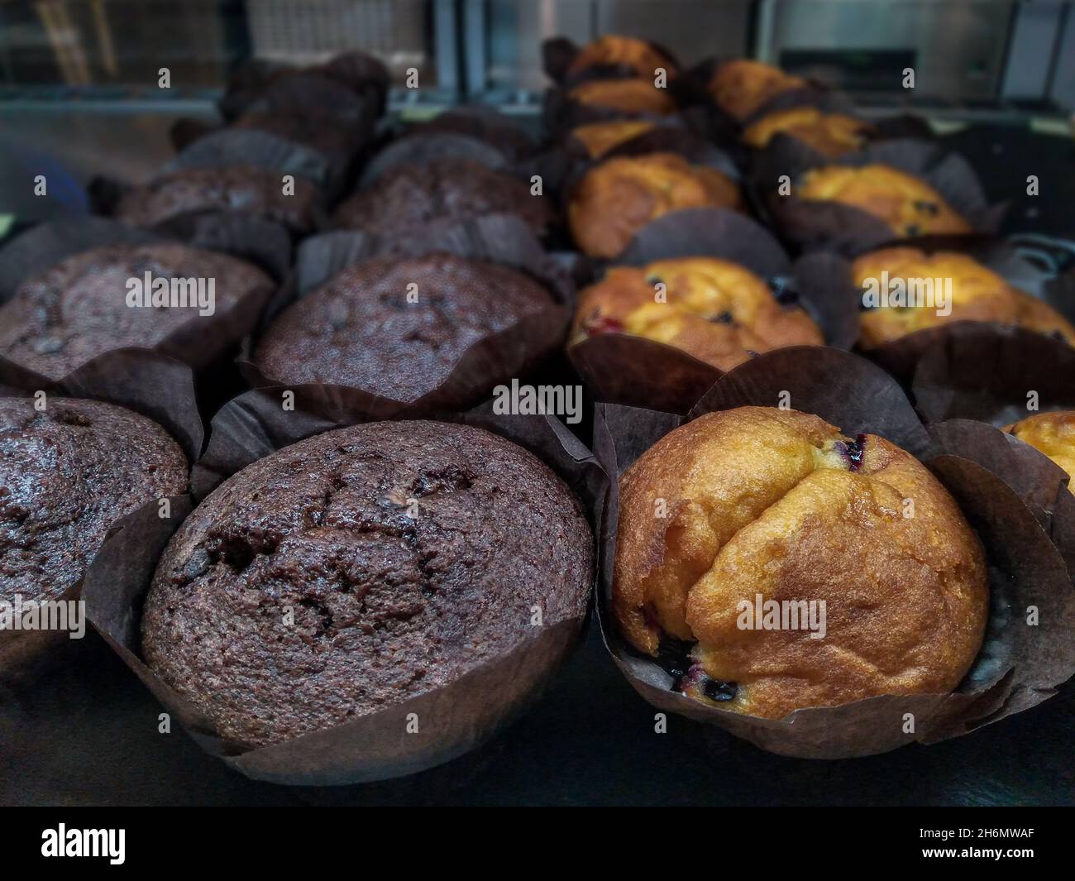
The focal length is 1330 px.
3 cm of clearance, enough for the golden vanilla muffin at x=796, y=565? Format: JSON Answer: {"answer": false}
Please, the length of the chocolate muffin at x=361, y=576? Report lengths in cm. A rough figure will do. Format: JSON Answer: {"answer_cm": 9}
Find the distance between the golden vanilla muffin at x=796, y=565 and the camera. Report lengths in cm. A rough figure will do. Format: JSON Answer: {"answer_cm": 25}
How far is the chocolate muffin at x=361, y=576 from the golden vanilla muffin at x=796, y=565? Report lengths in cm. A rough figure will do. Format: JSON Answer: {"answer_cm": 8}
